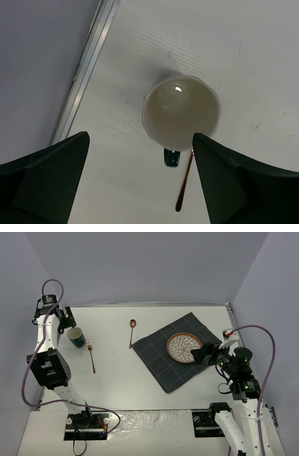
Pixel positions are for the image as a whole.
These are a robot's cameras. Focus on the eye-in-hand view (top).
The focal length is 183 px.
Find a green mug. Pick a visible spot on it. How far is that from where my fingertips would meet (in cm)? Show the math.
Where the fingertips would meet: at (140, 135), depth ≈ 14.9 cm
Green mug: at (181, 112), depth ≈ 19.7 cm
Forward = object depth − fingertip depth = 19.7 − 14.9 = 4.8 cm
Right of the fingertips ≈ 4.2 cm
Down from the fingertips ≈ -2.0 cm
Total distance = √(forward² + right² + down²) = √(4.8² + 4.2² + (-2.0)²) = 6.7 cm
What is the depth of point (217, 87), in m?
0.291
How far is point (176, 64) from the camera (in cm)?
28.6
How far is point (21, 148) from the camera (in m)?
0.268
